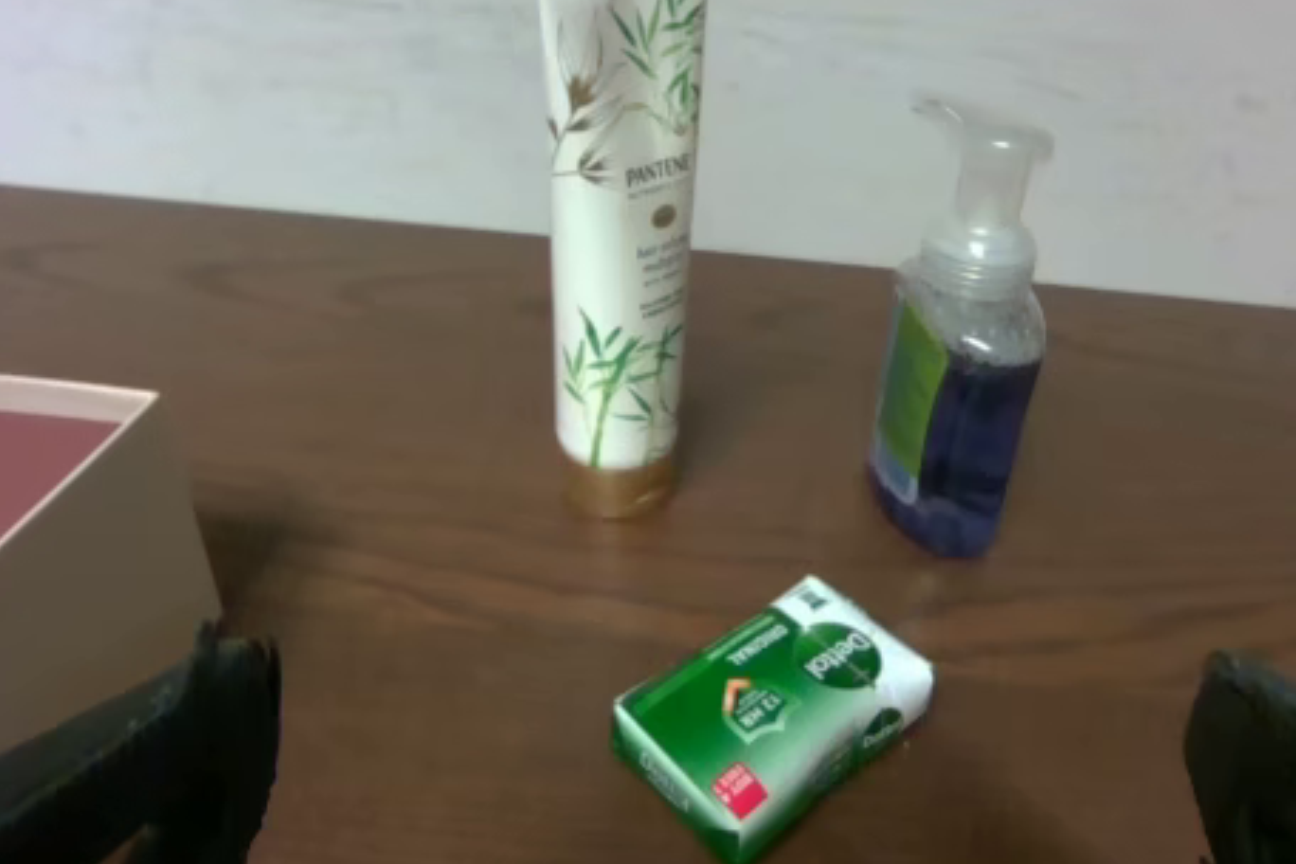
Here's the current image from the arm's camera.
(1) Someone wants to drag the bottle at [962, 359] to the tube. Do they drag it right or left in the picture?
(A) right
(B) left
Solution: B
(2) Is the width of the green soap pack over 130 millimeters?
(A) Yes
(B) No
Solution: B
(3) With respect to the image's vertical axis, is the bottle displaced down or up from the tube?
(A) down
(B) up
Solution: A
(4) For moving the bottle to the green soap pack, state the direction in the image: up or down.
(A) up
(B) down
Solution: B
